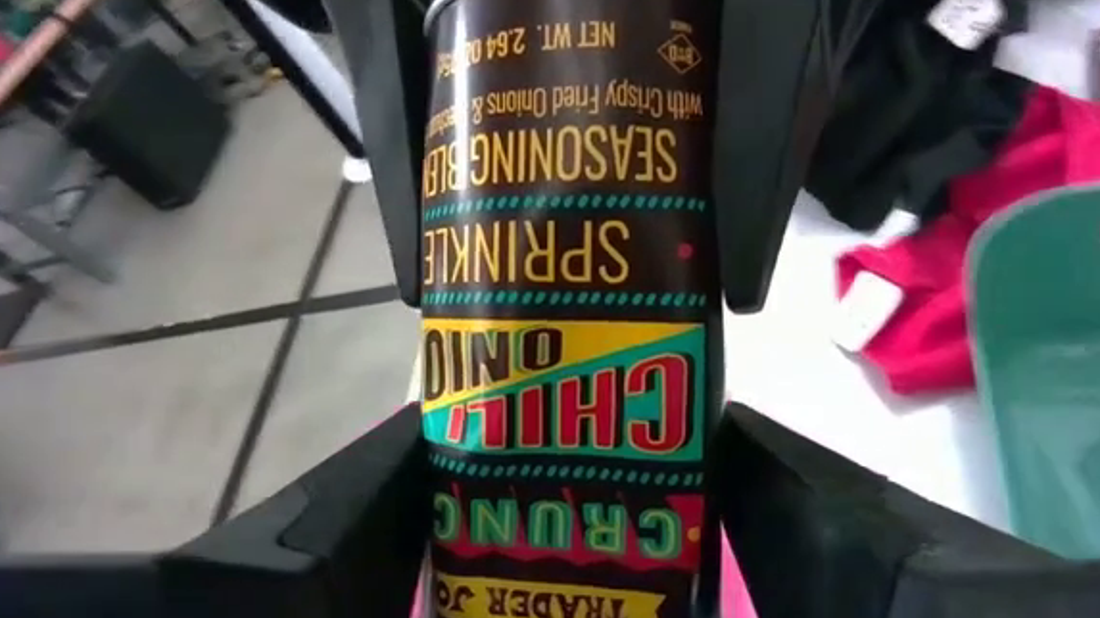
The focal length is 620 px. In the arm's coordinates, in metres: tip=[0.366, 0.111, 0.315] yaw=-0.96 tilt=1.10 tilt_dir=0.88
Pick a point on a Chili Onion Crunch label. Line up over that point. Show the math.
Chili Onion Crunch label: at (563, 321)
Where the gripper would land: (577, 434)
Gap right in the image ~ 0.014 m (as if seen from straight overhead; perspective puts the point's pixel left of the landing spot)
Gap up in the image ~ -0.006 m (as if seen from straight overhead; perspective puts the point's pixel above the landing spot)
Image right, in the arm's axes = (cos(yaw), sin(yaw)) = (cos(-0.96), sin(-0.96)) = (0.574, -0.819)
Image up, in the arm's axes = (-sin(yaw), cos(yaw)) = (0.819, 0.574)
Move = gap right * image right + gap up * image up = 0.014 * (0.574, -0.819) + (-0.006) * (0.819, 0.574) = (0.003, -0.015) m
New position = tip + move = (0.366, 0.111) + (0.003, -0.015) = (0.369, 0.096) m
Distance to move = sqrt(0.003**2 + (-0.015)**2) = 0.015 m
Lined up before the move (within 0.02 m)? 0.015 < 0.02, so yes
